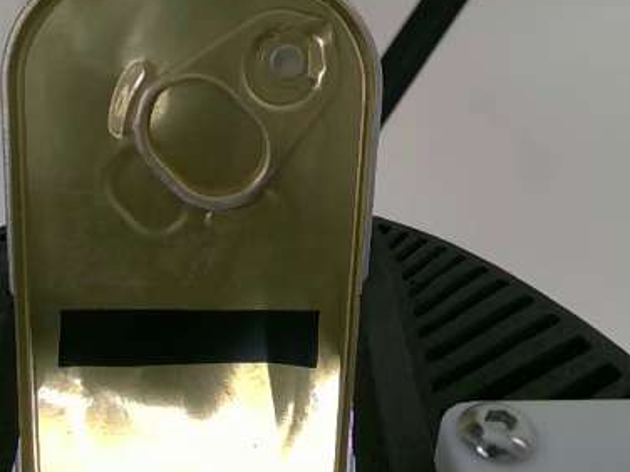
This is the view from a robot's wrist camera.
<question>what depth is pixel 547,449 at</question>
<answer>Approx. 0.066 m</answer>
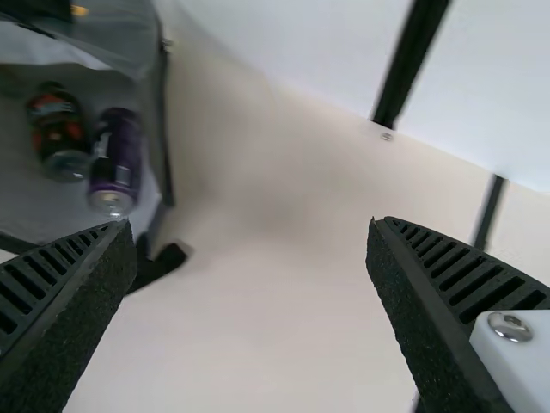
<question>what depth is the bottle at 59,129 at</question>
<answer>Approx. 0.431 m</answer>
